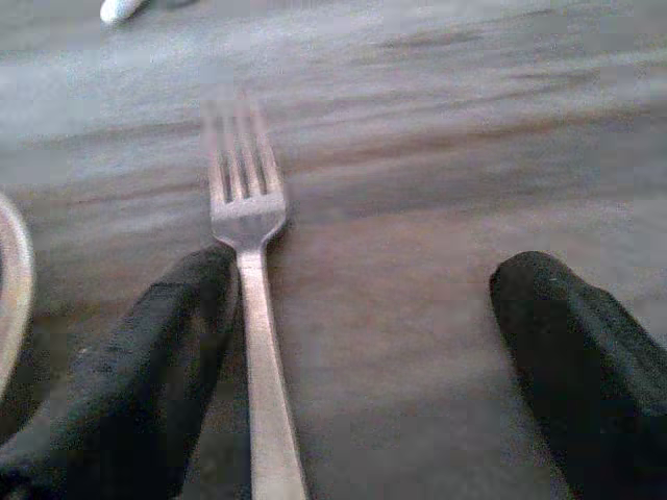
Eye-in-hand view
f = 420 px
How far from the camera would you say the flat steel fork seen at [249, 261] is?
10.8 cm
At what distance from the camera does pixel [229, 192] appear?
12.4 cm
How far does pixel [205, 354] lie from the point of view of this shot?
7.7 cm
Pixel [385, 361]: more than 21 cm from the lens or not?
no
